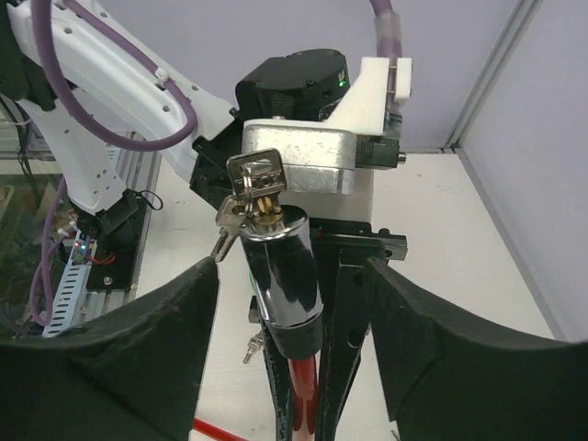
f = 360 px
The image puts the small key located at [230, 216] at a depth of 12.4cm.
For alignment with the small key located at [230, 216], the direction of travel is left.
